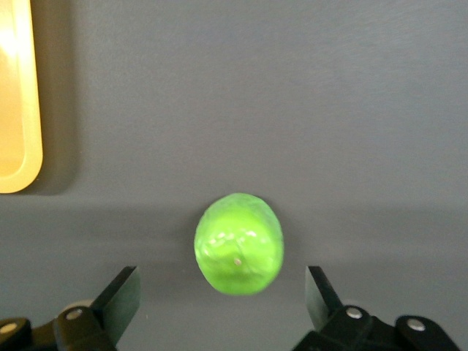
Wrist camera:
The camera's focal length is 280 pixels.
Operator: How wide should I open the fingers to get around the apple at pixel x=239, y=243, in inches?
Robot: 2.7 in
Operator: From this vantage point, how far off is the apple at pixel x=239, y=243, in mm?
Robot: 205 mm
